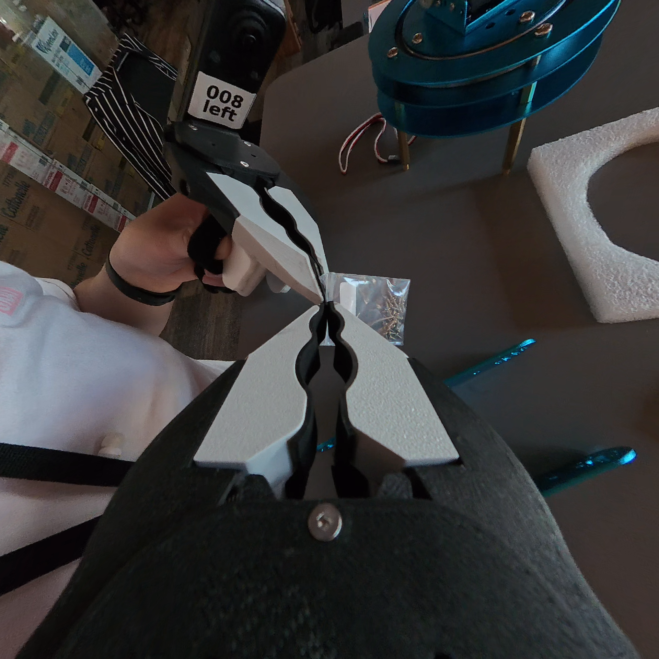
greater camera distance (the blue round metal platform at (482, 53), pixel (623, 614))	blue round metal platform at (482, 53)
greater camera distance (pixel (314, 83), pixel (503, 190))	pixel (314, 83)
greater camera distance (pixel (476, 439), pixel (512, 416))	pixel (512, 416)
